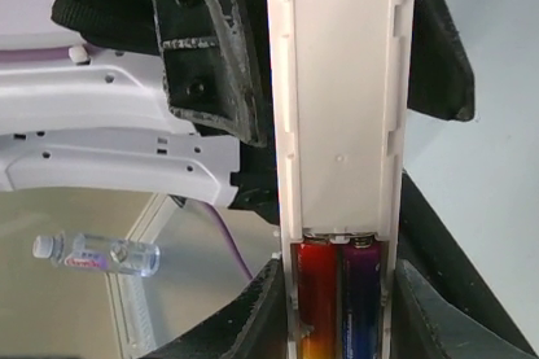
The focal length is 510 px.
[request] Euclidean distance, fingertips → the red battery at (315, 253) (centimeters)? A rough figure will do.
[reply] 2 centimetres.
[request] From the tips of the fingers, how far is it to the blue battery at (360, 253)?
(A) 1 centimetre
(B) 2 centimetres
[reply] B
